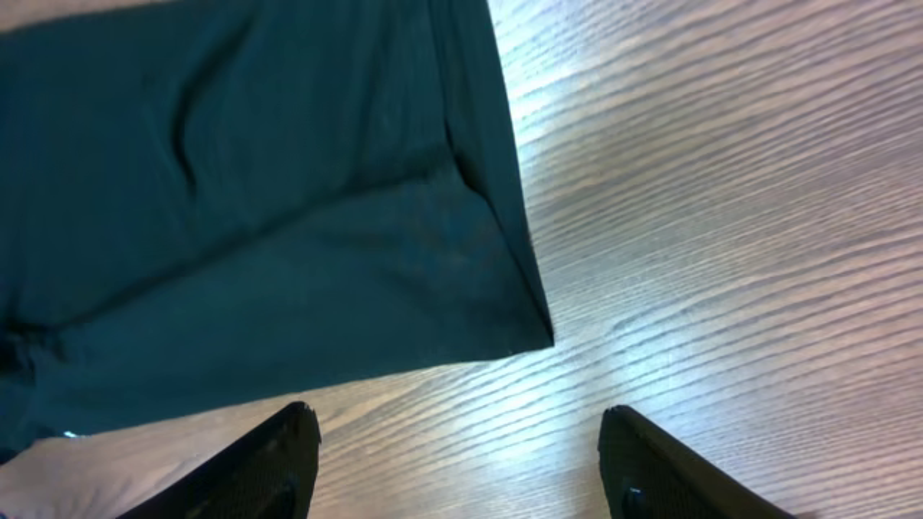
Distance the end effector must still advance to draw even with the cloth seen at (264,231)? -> 9.7 inches from the fingertips.
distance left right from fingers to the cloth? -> For the cloth: 5.6 inches left.
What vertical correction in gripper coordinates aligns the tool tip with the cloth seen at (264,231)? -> Go 2.1 inches down.
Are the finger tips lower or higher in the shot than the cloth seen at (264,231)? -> In the shot, the finger tips appear lower than the cloth seen at (264,231).
